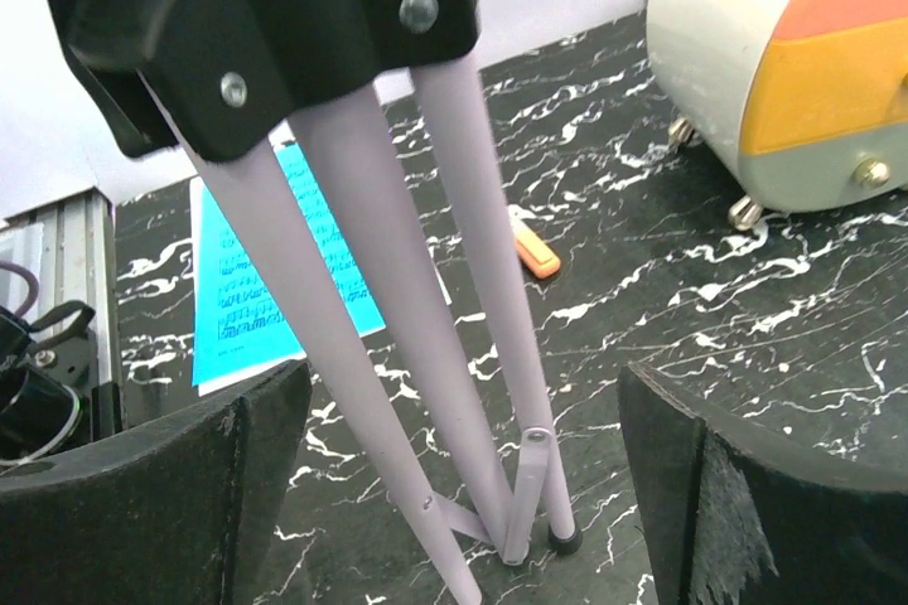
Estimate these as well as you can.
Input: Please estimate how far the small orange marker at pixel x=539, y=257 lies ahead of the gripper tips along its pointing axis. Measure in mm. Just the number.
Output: 238
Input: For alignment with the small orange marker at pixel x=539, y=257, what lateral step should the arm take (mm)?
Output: 51 right
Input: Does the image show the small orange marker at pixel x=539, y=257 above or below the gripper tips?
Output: above
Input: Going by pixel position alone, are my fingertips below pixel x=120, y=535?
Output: no
